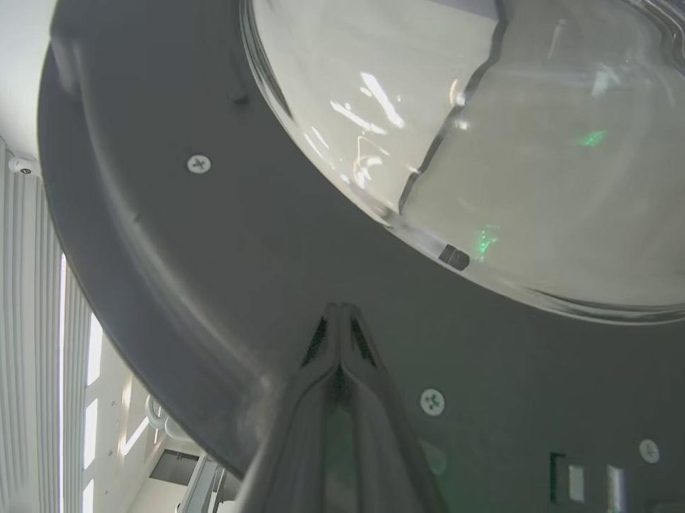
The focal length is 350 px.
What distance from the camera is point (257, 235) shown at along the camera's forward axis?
4.18 inches

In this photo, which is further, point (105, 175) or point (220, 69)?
point (220, 69)

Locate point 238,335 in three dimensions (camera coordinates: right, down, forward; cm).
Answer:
(-2.8, 2.1, 9.4)

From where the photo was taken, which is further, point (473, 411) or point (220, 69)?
point (220, 69)

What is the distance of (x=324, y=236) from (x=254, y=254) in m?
0.02

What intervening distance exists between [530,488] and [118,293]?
0.12m

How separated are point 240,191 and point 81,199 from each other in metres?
0.04

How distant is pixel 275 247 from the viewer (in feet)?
0.35

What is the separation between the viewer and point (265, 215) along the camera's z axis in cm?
10.8

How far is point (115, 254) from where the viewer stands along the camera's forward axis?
0.314 feet

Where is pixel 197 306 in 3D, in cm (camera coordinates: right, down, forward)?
(-4.0, 1.4, 9.5)

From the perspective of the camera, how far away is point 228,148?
113 millimetres

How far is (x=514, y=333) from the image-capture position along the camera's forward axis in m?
0.11

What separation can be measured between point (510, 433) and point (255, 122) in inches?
4.82

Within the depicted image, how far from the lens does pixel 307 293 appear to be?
0.334 ft

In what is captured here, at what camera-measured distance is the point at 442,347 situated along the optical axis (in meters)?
0.10

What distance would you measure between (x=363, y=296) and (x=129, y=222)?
70 millimetres

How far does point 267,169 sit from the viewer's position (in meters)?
0.12

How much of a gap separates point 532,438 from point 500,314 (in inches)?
1.39

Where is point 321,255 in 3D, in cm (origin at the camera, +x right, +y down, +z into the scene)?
(-0.7, 0.0, 10.8)

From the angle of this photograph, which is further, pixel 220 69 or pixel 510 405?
pixel 220 69
